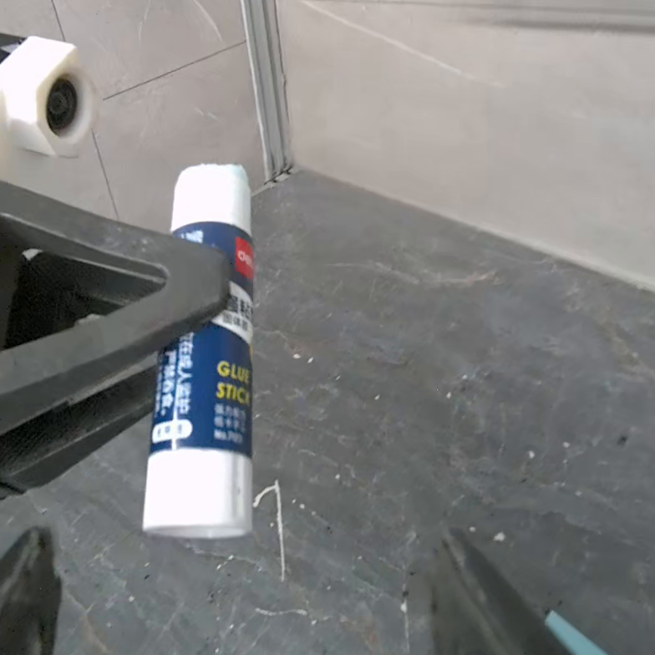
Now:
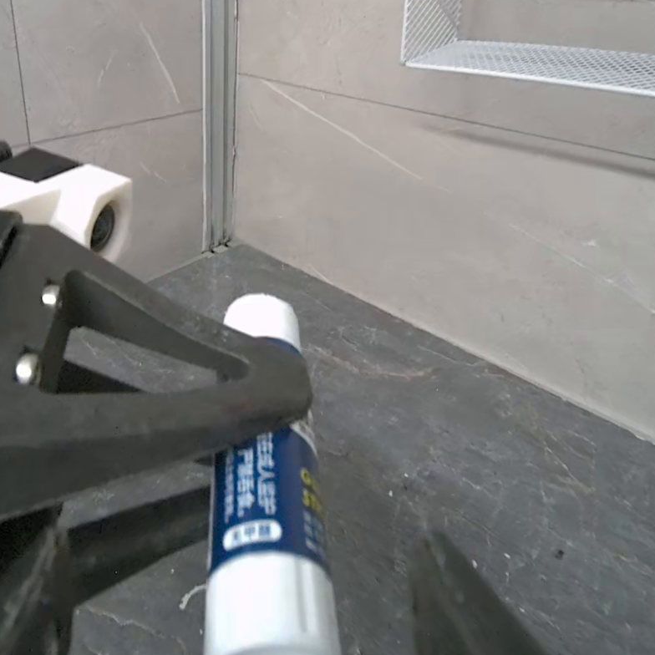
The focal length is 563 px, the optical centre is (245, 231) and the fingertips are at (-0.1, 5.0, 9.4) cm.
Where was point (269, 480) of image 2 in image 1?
[186, 381]
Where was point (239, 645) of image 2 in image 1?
[169, 527]
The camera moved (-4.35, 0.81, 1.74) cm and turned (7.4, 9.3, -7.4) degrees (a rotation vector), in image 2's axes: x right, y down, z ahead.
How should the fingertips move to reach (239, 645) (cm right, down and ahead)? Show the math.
In image 1: (169, 527)
Lens distortion: small
Without the rotation = (169, 527) rotated by (-7.4, -9.3, 7.4) degrees = (14, 623)
Shift in x = 14 - 239 = -225 px
Pixels from centre = 14 - 245 = -231 px
Depth = (focal length * move right - pixels from centre * move ahead) / shift = (563 * (-4.35) - (-231) * 1.74) / (-225) = (-2449.05 - (-401.94)) / (-225) = -2047.11 / (-225) = 9.1 cm
Right of the camera ≈ -0.1 cm
Down from the camera ≈ 6.3 cm
Offset = (right, down, depth) - fingertips = (-0.1, 6.3, 9.1) - (-0.1, 5.0, 9.4) = (0.0, 1.3, -0.3) cm
Between the fingers? yes
